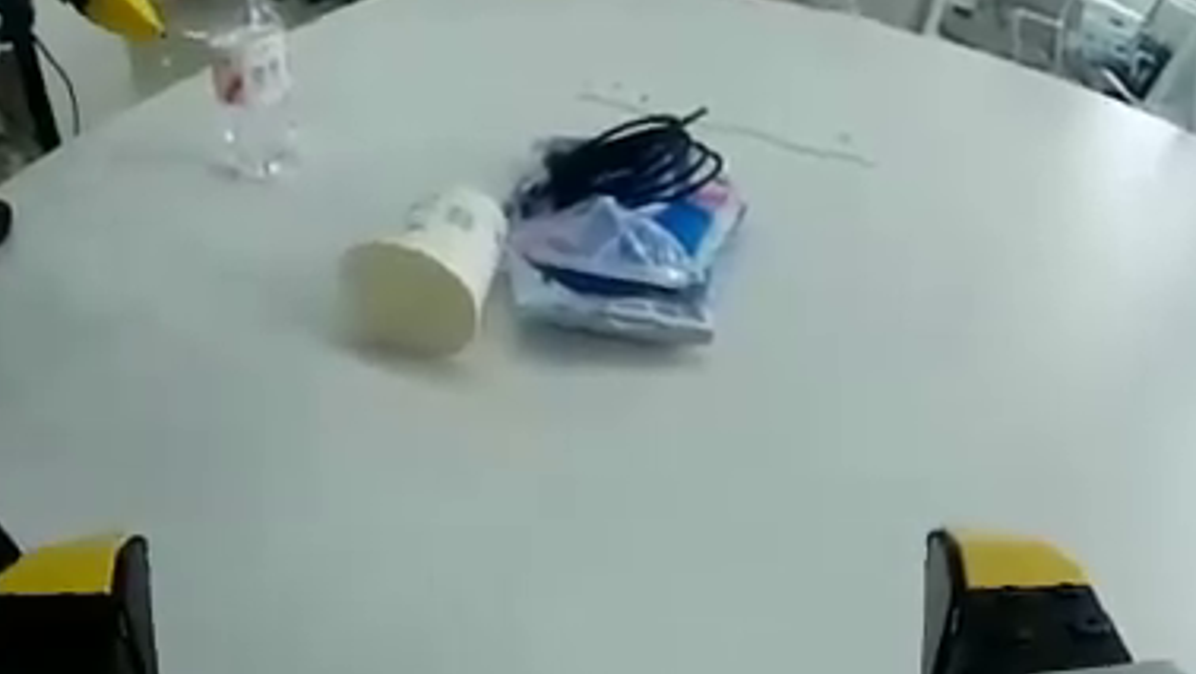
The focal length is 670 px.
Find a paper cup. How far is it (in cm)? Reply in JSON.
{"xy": [422, 276], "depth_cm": 31.5}
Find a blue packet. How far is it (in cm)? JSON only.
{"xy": [628, 245], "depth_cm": 36.2}
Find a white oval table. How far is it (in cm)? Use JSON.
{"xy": [1036, 365], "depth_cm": 32.0}
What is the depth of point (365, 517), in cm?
25.5
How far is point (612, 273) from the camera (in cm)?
36.3
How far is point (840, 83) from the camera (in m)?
0.70
